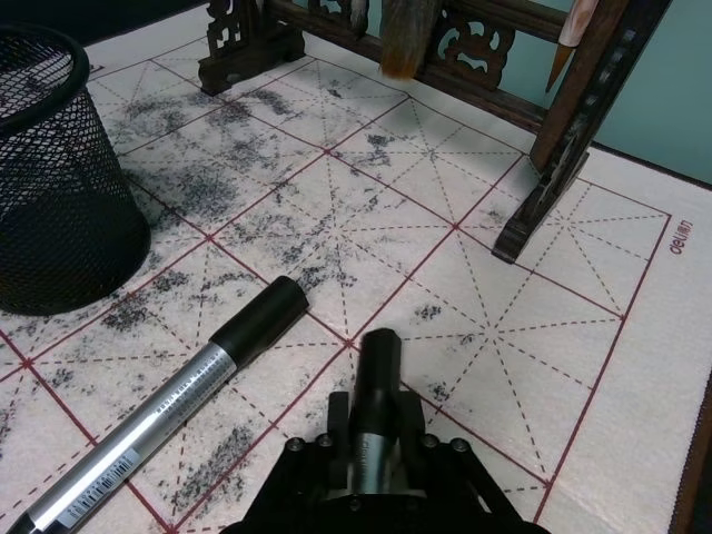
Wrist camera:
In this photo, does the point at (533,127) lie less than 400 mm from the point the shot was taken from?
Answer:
Yes.
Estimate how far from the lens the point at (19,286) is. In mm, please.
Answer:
192
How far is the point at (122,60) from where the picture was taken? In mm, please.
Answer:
365
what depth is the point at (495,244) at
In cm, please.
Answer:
25.3
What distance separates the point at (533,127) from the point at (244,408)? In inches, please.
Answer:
8.2
